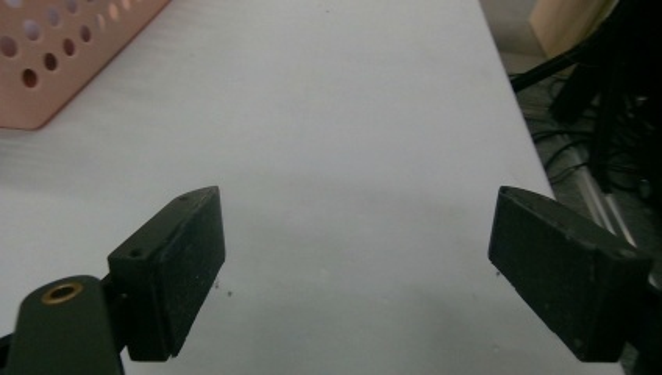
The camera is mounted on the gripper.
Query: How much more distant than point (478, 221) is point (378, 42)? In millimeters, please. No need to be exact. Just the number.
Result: 92
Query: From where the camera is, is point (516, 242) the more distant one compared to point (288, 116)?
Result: No
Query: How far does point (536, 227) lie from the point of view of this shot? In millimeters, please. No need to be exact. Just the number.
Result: 79
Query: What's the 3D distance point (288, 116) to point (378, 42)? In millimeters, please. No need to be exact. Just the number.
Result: 101
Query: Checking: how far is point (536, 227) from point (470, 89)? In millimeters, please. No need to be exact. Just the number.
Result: 149
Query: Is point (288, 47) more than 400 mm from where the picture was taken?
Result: No
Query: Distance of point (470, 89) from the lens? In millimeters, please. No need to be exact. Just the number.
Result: 206
